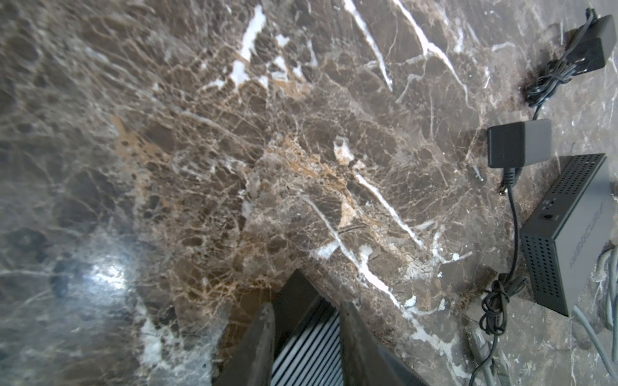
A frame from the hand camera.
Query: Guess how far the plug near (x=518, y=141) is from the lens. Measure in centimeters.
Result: 17.5
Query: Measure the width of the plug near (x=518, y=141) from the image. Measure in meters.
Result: 0.034
